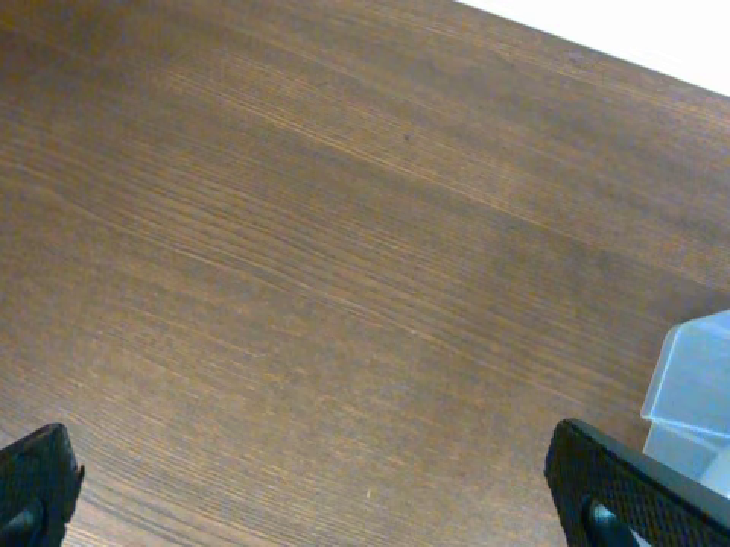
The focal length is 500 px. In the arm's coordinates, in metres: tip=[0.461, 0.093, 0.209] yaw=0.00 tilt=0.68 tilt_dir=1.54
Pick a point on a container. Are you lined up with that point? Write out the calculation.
Container: pixel (723, 403)
Where the gripper would land if it went straight down: (307, 407)
Error right in the picture ≈ 0.260 m
Error up in the picture ≈ 0.004 m
Picture right, in the arm's axes = (cos(yaw), sin(yaw)) = (cos(0.00), sin(0.00)) = (1.000, 0.000)
Picture up, in the arm's axes = (-sin(yaw), cos(yaw)) = (0.000, 1.000)
Move = error right × picture right + error up × picture up = 0.260 × (1.000, 0.000) + 0.004 × (0.000, 1.000) = (0.260, 0.004) m
New position = tip + move = (0.461, 0.093) + (0.260, 0.004) = (0.721, 0.097) m
Distance to move = √(0.260² + 0.004²) = 0.260 m
Lined up (within 0.02 m)? 0.260 ≥ 0.02, so no
